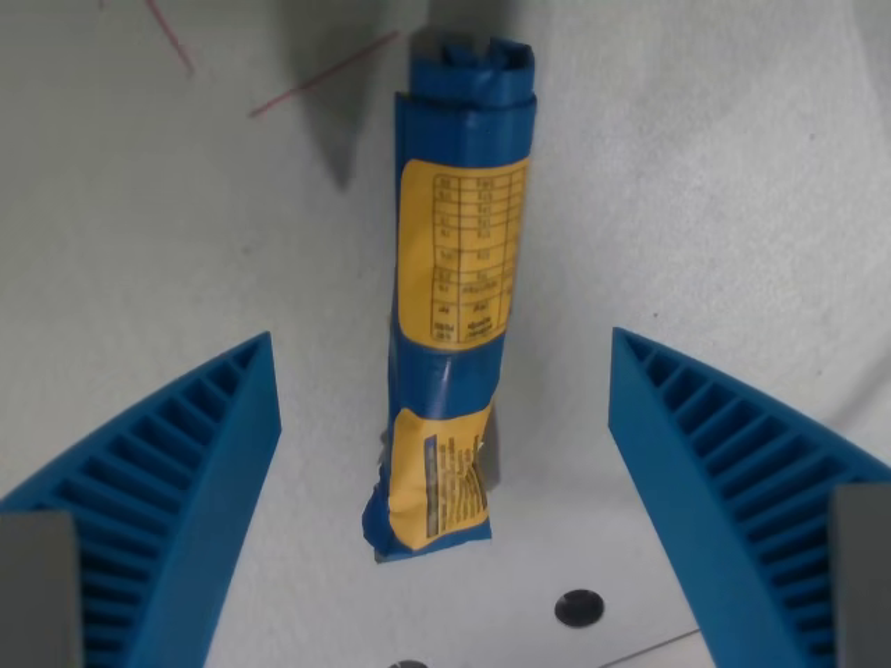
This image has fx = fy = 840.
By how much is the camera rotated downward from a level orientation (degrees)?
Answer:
65 degrees
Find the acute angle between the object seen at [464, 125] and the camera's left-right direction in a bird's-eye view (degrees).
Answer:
87 degrees
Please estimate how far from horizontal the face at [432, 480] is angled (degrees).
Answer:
10 degrees
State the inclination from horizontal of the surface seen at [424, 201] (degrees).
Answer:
41 degrees
